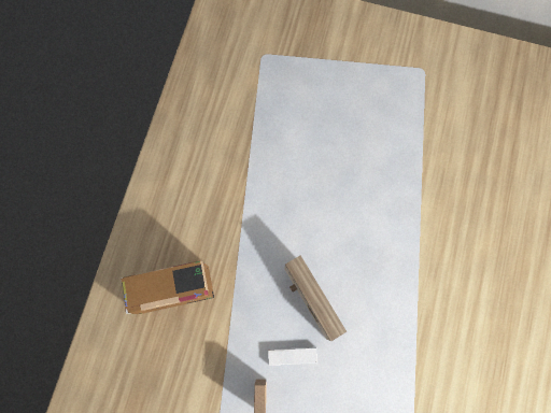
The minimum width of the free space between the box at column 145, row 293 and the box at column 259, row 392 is 11 cm.
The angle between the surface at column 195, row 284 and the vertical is 90°.
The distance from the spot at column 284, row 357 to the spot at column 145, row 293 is 18 cm.
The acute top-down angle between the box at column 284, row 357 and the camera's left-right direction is 3°.
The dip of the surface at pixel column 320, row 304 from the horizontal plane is 0°.
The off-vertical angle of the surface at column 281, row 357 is 90°.
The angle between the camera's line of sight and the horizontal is 77°.
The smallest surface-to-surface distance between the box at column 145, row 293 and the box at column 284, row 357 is 9 cm.
